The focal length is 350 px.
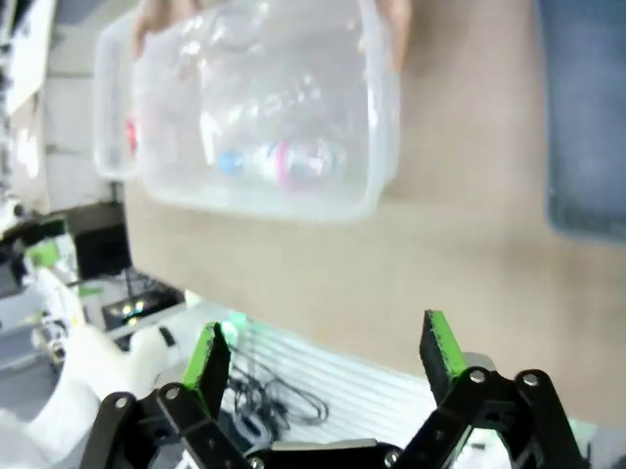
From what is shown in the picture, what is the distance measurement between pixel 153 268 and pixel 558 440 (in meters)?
0.867

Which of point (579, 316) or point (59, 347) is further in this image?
point (59, 347)

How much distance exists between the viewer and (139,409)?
9.0 cm

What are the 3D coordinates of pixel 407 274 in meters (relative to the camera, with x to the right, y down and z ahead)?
(0.121, 0.041, 0.447)

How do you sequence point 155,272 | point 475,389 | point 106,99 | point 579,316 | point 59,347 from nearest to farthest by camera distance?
1. point 475,389
2. point 579,316
3. point 106,99
4. point 155,272
5. point 59,347

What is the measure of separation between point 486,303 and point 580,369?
0.161m

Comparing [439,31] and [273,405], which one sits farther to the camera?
[273,405]

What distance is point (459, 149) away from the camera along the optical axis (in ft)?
1.230

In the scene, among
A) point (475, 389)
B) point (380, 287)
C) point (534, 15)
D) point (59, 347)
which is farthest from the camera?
point (59, 347)

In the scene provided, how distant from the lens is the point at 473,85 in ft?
1.134

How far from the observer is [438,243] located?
1.359ft

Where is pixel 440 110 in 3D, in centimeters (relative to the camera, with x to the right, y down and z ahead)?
(14.7, -15.2, 37.5)

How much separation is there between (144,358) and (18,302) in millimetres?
4691

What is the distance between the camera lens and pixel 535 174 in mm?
331

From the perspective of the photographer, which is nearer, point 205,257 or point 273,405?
point 205,257

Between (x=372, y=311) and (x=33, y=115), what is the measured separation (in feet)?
6.164

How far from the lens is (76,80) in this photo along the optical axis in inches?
86.80

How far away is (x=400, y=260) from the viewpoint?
44.8 cm

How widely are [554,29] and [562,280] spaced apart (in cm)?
28.4

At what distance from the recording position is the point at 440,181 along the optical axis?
0.396 m

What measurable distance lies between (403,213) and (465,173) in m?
0.093

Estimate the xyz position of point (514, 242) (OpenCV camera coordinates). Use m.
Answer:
(0.228, 0.001, 0.361)

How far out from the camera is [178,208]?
69.0 centimetres
